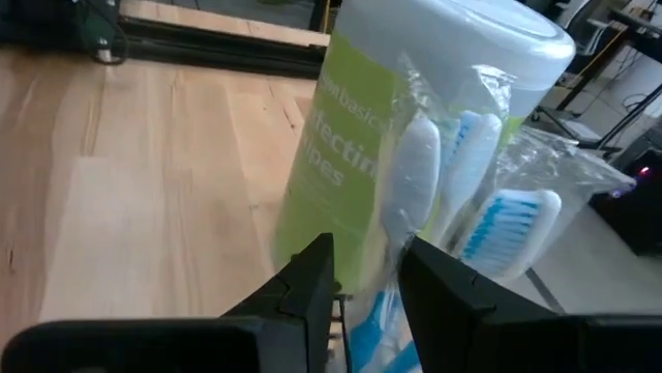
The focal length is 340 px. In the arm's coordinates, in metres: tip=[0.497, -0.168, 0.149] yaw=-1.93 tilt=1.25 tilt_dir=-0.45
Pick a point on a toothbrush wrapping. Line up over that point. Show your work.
Toothbrush wrapping: at (387, 278)
Spot straight below the gripper: (370, 244)
Error right in the picture ≈ 0.006 m
Error up in the picture ≈ -0.010 m
Picture right, in the arm's axes = (cos(yaw), sin(yaw)) = (cos(-1.93), sin(-1.93)) = (-0.352, -0.936)
Picture up, in the arm's axes = (-sin(yaw), cos(yaw)) = (0.936, -0.352)
Move = error right × picture right + error up × picture up = 0.006 × (-0.352, -0.936) + (-0.010) × (0.936, -0.352) = (-0.011, -0.002) m
New position = tip + move = (0.497, -0.168) + (-0.011, -0.002) = (0.486, -0.170) m
Length of the move = √((-0.011)² + (-0.002)²) = 0.011 m
Lined up before moving (within 0.02 m)? 0.011 < 0.02, so yes
